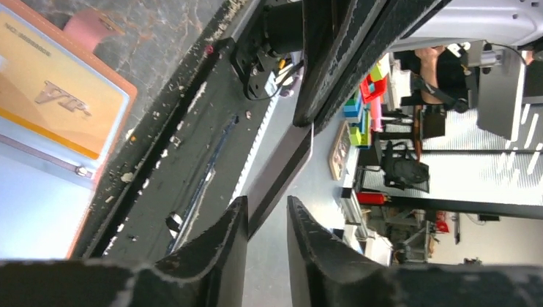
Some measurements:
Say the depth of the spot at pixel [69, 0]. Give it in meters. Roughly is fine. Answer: Approx. 0.22 meters.
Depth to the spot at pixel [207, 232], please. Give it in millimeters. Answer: Approx. 107 millimeters.
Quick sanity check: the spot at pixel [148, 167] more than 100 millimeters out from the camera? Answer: Yes.
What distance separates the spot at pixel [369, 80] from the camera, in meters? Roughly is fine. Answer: Approx. 0.82 meters.
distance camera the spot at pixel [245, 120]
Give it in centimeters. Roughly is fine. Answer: Approx. 40 centimeters.
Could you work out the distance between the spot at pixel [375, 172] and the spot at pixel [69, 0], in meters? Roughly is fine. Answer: Approx. 3.66 meters.
